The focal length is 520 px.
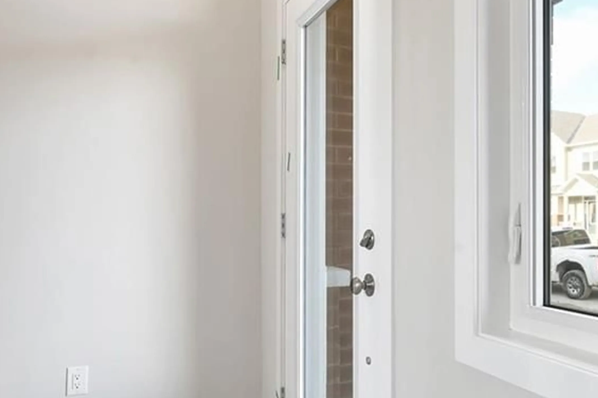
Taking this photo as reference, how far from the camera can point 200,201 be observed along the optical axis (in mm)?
2627

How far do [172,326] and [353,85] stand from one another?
152 centimetres

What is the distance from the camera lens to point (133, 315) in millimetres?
2528

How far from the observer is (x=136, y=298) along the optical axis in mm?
2535

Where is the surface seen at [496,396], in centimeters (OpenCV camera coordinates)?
(41, 41, 104)

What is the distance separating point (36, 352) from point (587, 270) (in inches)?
89.7

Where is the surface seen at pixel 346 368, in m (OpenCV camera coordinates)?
(0.17, 0.59, 1.79)

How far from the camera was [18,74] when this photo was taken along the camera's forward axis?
239cm

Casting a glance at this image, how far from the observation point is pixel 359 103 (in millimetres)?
1647

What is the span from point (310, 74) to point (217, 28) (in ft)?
2.63

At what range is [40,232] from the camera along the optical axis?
241 cm

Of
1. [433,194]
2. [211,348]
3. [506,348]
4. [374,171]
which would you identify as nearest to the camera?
[506,348]

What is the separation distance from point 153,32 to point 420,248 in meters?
1.84

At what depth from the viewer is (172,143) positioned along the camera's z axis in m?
2.59

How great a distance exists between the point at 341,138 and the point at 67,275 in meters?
1.41

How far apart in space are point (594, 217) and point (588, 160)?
0.11m

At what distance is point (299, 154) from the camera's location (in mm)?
2170

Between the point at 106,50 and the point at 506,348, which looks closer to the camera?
the point at 506,348

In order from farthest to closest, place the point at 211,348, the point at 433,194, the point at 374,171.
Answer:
the point at 211,348, the point at 374,171, the point at 433,194

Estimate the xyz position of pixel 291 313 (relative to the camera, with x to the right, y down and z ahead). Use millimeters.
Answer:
(-21, 491, 2244)

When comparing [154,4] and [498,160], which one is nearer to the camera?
[498,160]

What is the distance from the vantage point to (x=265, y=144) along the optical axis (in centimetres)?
264

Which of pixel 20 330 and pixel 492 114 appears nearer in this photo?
pixel 492 114
